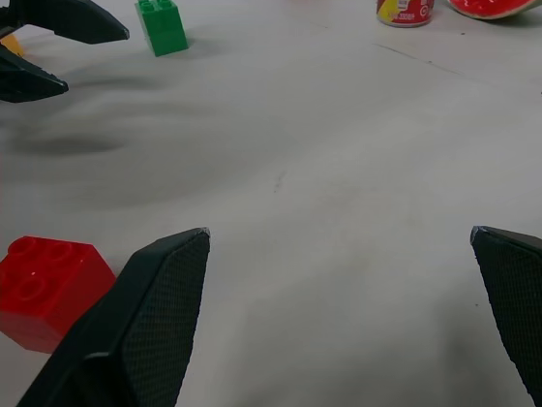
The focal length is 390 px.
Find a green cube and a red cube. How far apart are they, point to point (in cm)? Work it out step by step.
Green cube: at (160, 18), depth ≈ 31.9 cm
Red cube: at (52, 280), depth ≈ 12.9 cm
Offset in the image plane ≈ 18.1 cm
Depth offset = 31.9 − 12.9 = 19.0 cm
Distance = √(offset in the image plane² + depth offset²) = √(18.1² + 19.0²) = 26.2 cm
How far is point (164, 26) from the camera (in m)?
0.323
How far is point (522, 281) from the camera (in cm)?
8.0
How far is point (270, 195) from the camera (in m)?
0.199
